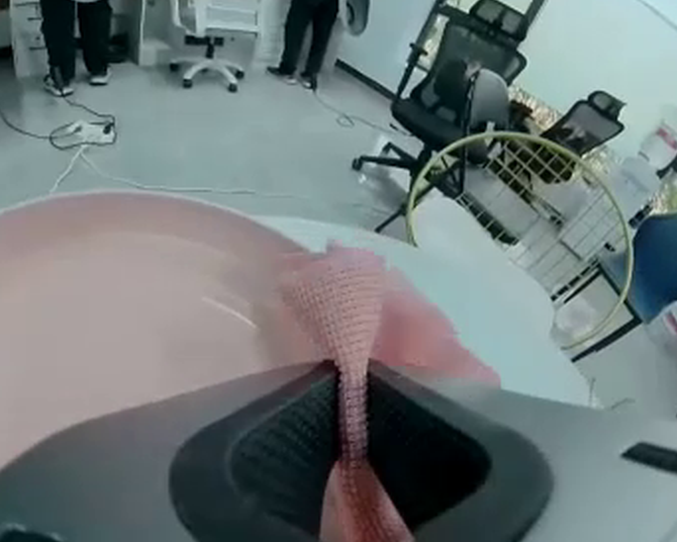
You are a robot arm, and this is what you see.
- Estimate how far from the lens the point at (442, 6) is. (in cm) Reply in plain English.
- The depth of the point at (442, 6) is 196.2 centimeters.
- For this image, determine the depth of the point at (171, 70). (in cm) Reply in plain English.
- Seen from the camera, the point at (171, 70) lies at a depth of 155.1 centimeters.
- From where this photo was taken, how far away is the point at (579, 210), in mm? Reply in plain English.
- In camera coordinates, the point at (579, 210) has a depth of 1974 millimeters.
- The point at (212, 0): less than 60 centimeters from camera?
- no
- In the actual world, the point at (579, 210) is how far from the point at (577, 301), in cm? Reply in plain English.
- A string stretched from the point at (579, 210) to the point at (577, 301) would measure 86.8 centimeters.
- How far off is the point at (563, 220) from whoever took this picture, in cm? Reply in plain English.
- The point at (563, 220) is at a depth of 205.9 centimeters.
